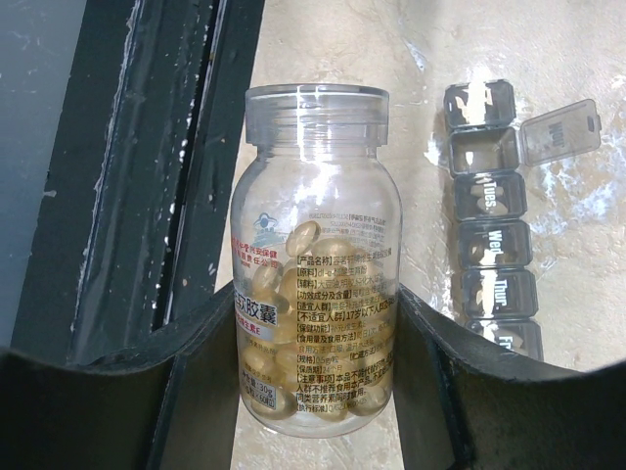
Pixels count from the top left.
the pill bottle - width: 46mm
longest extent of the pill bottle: 93mm
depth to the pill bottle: 95mm
